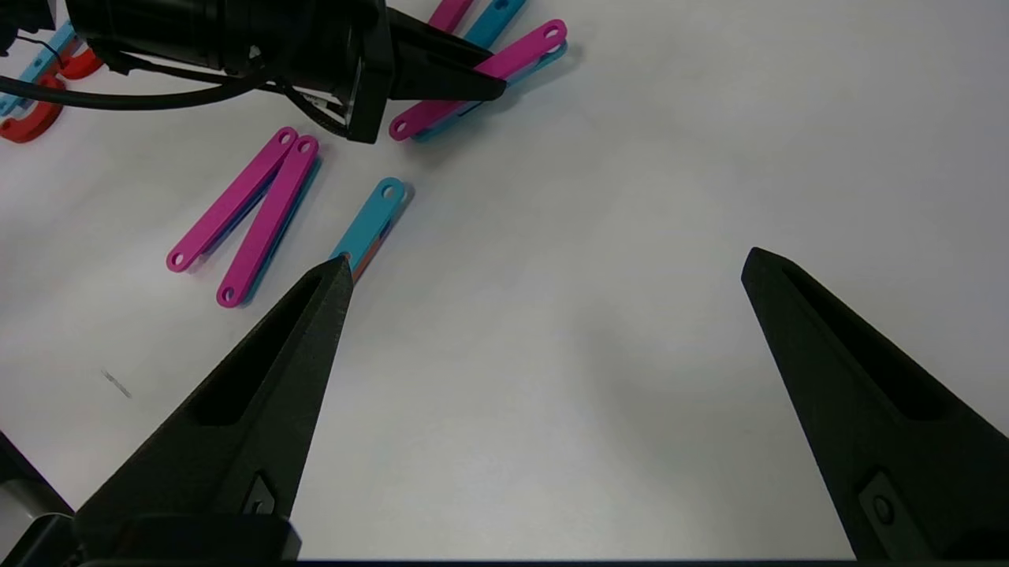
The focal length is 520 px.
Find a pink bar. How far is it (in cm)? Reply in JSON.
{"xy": [295, 168], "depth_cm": 34.9}
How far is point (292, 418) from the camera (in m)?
0.089
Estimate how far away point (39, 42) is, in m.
0.503
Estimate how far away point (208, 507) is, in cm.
6.4
